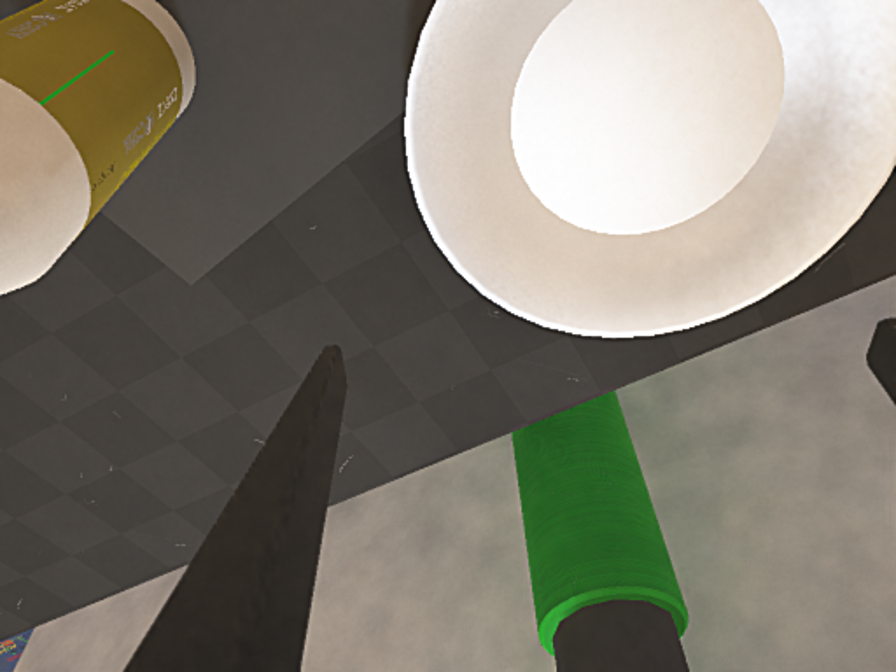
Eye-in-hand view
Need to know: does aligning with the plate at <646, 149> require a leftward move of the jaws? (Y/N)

N

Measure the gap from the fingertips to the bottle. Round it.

13 centimeters

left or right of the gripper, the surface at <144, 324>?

left

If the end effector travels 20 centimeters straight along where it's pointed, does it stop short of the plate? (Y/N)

N

